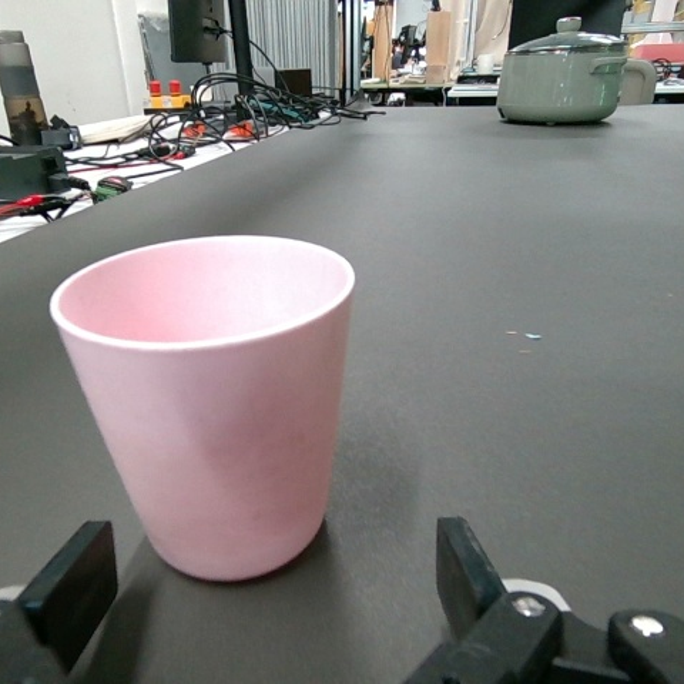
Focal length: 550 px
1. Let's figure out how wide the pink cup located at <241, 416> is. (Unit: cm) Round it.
approx. 6 centimetres
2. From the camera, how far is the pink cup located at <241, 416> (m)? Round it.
approx. 0.12 metres
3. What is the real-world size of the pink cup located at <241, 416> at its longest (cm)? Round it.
approx. 10 centimetres
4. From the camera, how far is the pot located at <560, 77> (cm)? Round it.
approx. 108 centimetres
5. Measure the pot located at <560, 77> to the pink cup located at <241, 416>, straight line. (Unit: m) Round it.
approx. 1.22 metres
